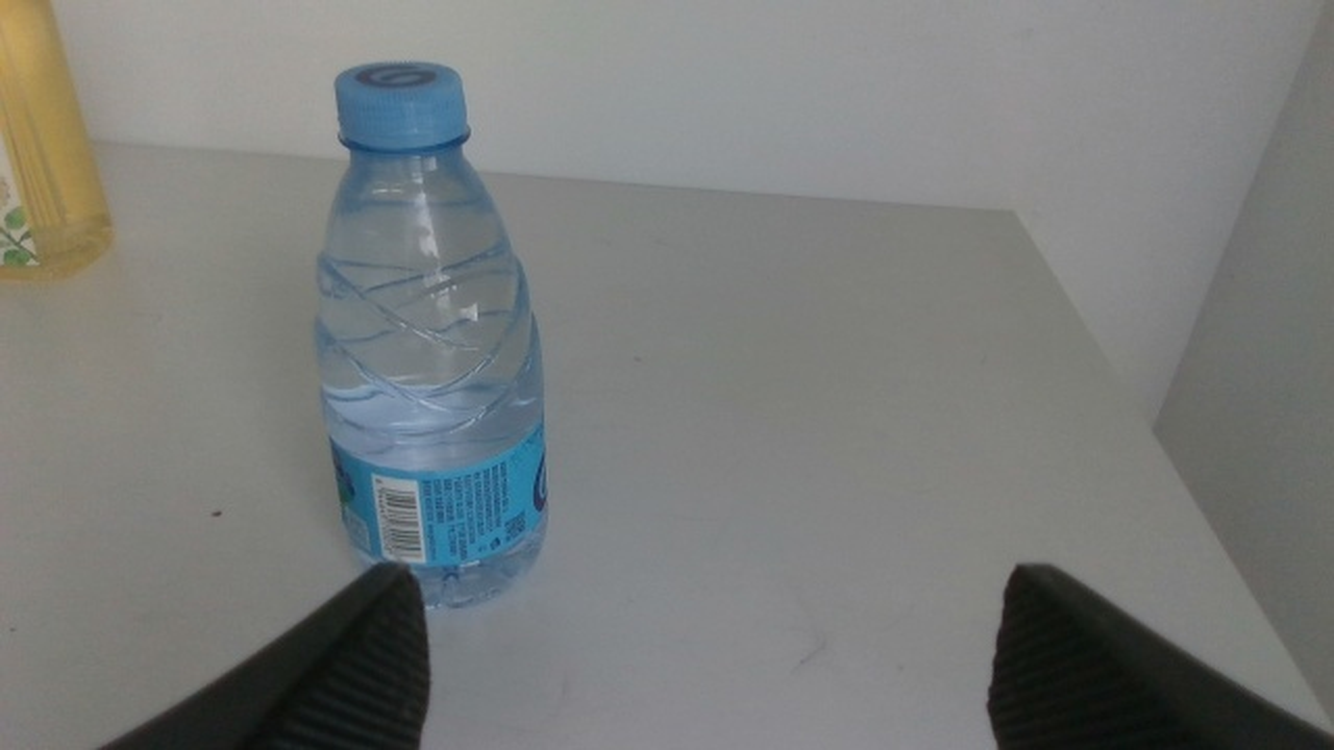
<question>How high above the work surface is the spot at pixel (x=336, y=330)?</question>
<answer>9.5 cm</answer>
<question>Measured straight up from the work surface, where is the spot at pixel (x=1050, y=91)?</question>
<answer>8.2 cm</answer>
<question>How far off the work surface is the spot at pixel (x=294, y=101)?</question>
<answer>4.1 cm</answer>
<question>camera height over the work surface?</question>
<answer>22.3 cm</answer>
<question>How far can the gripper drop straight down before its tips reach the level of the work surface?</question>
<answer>13.3 cm</answer>
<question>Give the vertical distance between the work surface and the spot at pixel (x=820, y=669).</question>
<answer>0.0 cm</answer>
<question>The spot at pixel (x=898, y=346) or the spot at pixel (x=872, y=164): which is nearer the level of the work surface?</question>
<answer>The spot at pixel (x=898, y=346)</answer>
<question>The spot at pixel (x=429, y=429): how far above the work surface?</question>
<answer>6.8 cm</answer>
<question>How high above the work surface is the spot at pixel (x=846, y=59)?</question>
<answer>9.2 cm</answer>
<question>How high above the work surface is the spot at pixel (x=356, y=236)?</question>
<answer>12.2 cm</answer>
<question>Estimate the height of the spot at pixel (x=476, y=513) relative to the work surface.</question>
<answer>3.7 cm</answer>
